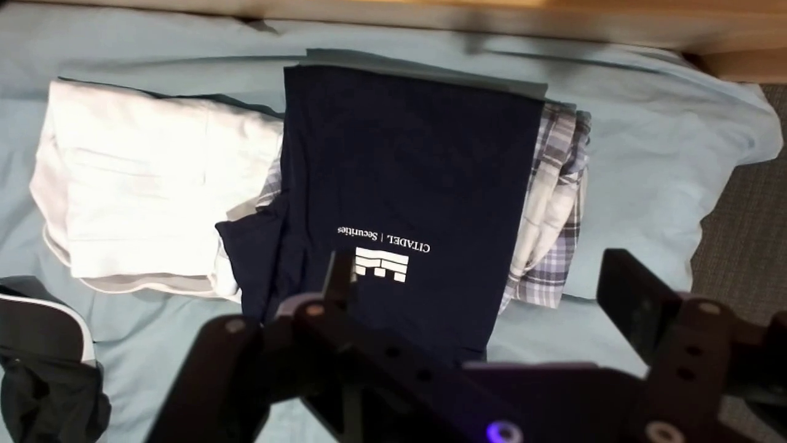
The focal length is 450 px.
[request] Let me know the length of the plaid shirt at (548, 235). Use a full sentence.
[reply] Along its longest axis, the plaid shirt at (548, 235) measures 18.1 cm.
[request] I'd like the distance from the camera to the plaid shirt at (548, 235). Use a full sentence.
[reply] Looking through the camera, the plaid shirt at (548, 235) is about 39.8 cm away.
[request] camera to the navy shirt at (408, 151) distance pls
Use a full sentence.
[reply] The estimated depth of the navy shirt at (408, 151) from the camera is 37.2 cm.
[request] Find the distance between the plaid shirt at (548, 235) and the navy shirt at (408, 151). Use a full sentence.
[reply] A string stretched from the plaid shirt at (548, 235) to the navy shirt at (408, 151) would measure 14.5 cm.
